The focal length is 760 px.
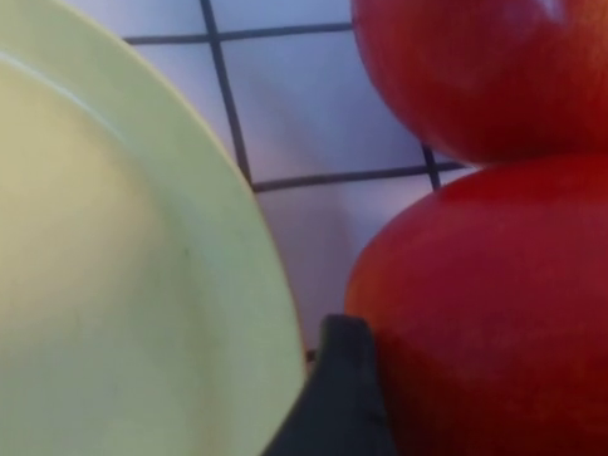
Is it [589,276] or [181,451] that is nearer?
[589,276]

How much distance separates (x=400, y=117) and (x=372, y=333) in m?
0.059

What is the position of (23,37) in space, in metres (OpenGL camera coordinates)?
(-0.063, 0.043, -0.170)

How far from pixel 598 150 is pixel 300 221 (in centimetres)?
7.3

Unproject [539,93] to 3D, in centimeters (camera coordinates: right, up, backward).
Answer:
(3.9, 2.2, -12.5)

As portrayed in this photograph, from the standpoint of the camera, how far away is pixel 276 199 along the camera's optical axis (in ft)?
0.594

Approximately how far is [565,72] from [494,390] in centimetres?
5.8

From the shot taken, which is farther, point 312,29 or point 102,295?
point 312,29

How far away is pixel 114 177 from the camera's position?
17.1 cm

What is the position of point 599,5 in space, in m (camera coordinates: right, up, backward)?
(0.046, 0.034, -0.118)

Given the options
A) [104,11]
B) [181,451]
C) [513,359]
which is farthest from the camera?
[104,11]

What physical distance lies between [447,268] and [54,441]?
0.322ft

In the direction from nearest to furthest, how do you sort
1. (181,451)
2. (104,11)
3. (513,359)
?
(513,359) < (181,451) < (104,11)

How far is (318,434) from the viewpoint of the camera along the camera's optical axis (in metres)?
0.083

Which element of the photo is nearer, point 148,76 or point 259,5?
point 148,76

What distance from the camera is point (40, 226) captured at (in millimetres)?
168

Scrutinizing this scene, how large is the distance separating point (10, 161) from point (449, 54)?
0.100 meters

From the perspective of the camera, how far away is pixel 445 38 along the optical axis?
130 millimetres

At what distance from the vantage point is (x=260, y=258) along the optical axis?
164 mm

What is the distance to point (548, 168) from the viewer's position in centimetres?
11.2

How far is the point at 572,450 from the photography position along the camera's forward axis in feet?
0.285

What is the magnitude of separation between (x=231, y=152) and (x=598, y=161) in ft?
0.306

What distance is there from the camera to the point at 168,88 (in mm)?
167
